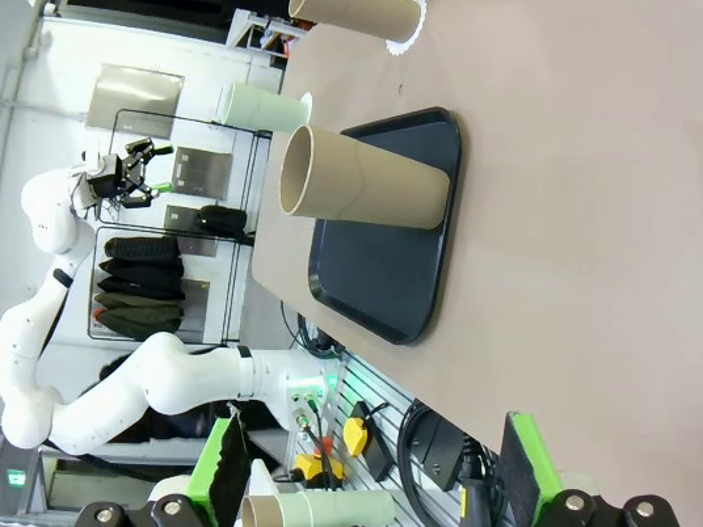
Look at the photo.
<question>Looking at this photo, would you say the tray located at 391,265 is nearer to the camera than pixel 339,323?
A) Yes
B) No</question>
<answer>A)</answer>
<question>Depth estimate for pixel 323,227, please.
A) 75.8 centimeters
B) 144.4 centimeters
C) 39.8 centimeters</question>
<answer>A)</answer>
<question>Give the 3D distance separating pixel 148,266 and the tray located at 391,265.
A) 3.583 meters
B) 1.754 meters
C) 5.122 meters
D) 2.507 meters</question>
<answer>A)</answer>
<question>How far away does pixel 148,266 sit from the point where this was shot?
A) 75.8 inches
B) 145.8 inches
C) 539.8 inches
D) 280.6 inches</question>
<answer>B)</answer>
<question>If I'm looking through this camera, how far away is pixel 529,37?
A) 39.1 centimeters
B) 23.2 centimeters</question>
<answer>A)</answer>
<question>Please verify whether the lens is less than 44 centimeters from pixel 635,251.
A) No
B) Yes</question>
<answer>B)</answer>
